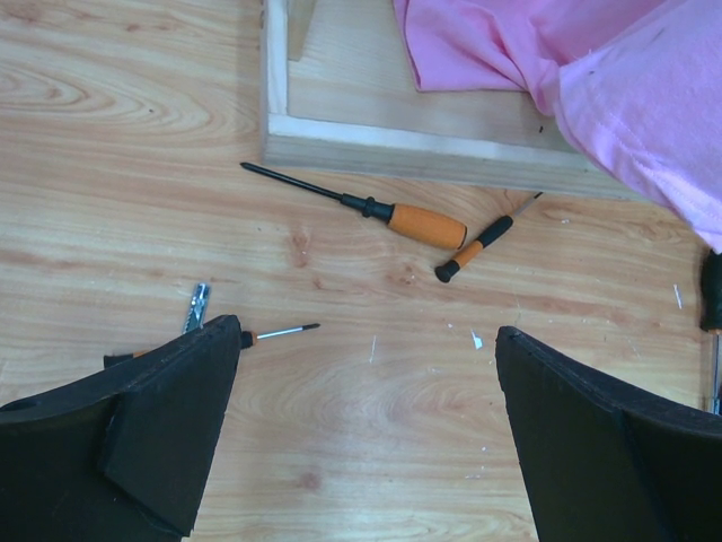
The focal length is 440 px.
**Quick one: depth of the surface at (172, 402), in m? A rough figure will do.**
0.10 m

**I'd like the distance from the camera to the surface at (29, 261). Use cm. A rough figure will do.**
28 cm

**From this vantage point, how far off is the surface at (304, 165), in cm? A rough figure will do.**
35 cm

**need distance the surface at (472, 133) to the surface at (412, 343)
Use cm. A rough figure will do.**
20 cm

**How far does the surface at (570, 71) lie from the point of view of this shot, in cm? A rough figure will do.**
26 cm

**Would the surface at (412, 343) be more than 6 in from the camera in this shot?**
yes

